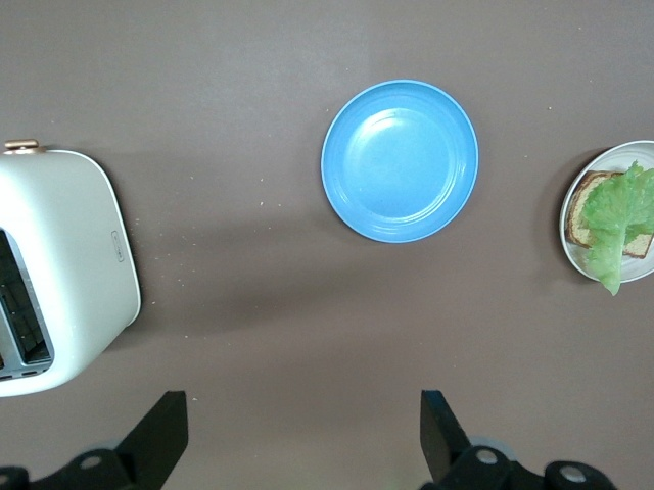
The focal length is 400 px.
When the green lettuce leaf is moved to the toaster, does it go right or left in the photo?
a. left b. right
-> a. left
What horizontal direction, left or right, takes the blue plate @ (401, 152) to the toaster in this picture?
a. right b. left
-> b. left
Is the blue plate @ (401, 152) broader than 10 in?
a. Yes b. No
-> b. No
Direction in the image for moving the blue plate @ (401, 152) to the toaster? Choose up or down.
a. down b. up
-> a. down
